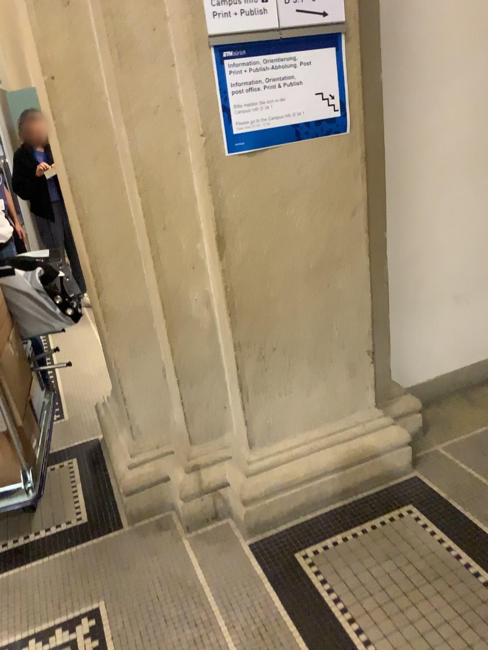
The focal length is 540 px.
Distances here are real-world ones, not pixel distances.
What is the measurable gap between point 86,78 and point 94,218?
42 cm

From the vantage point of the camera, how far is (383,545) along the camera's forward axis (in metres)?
1.83

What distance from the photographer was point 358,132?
1752 mm

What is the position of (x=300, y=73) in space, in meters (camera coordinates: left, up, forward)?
(-0.16, 0.73, 1.59)

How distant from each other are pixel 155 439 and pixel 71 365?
1.20 m

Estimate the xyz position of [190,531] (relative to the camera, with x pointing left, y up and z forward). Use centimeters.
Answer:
(20, -77, 200)

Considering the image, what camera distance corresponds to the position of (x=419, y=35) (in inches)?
79.9

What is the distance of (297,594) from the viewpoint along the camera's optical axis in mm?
1692

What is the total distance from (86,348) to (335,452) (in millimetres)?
1582

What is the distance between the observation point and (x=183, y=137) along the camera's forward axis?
1645mm

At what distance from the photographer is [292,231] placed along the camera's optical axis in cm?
174

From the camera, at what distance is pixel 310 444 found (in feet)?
6.58

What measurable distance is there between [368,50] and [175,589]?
1.91 metres

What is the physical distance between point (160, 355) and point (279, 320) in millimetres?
472

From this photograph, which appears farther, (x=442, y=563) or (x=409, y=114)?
(x=409, y=114)

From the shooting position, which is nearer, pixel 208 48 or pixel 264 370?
pixel 208 48

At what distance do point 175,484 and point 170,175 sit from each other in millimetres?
1109

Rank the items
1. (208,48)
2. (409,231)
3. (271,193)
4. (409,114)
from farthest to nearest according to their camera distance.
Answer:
1. (409,231)
2. (409,114)
3. (271,193)
4. (208,48)

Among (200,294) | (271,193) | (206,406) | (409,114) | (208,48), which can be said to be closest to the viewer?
(208,48)

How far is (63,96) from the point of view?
1.64 metres

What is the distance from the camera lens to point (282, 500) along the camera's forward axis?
1956mm

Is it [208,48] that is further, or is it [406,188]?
[406,188]

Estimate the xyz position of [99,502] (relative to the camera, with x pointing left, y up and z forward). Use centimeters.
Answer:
(60, -74, 222)
